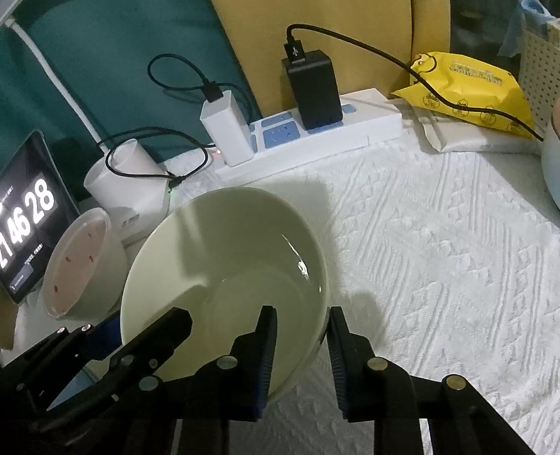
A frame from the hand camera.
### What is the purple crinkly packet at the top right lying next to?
The packet is yellow, not purple, and it lies beside the end of a white power strip.

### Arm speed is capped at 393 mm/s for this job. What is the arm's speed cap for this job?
The arm's speed is capped at 393 mm/s.

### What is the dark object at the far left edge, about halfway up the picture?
A digital clock display

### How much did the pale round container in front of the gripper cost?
Can't tell from the photo.

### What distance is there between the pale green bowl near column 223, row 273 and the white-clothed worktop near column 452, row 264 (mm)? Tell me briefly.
Close to 156 mm.

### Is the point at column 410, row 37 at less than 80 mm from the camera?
Nope

